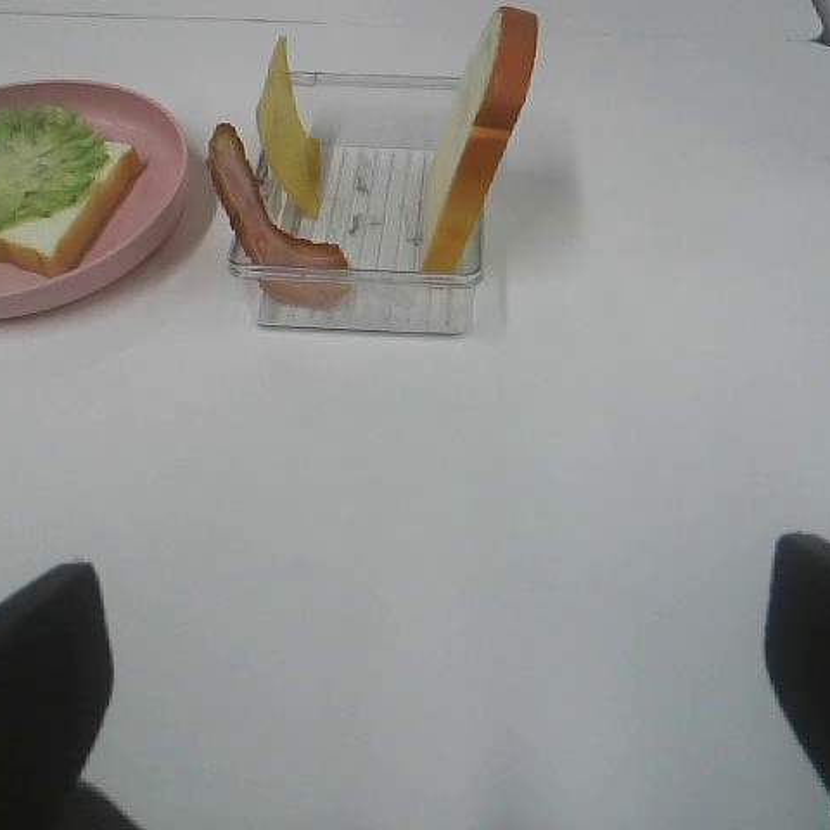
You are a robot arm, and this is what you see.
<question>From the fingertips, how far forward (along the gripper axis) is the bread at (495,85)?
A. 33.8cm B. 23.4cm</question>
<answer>A</answer>
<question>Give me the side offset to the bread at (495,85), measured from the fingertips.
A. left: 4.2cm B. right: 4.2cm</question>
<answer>B</answer>
